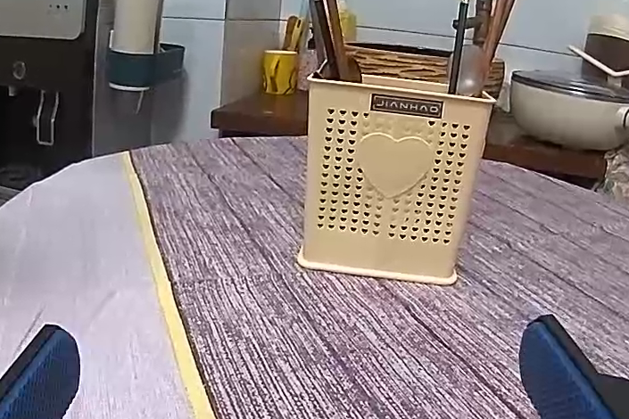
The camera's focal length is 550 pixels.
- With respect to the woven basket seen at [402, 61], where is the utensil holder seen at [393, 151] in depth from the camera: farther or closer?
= closer
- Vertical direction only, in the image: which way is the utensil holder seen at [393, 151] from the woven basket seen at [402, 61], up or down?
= down
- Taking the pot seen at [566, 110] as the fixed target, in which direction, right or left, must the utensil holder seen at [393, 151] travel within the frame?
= right
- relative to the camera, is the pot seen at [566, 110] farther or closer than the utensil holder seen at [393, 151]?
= farther
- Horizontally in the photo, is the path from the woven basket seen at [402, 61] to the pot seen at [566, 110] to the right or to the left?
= right
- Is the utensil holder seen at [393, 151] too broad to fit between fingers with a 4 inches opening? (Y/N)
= Y
